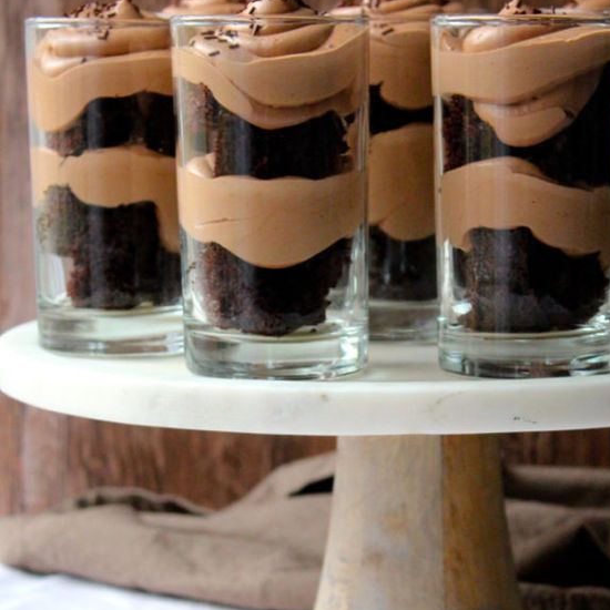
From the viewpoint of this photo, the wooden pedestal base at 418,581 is 731 millimetres away.
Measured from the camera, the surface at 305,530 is 876 millimetres away.
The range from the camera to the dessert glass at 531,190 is 649 millimetres.
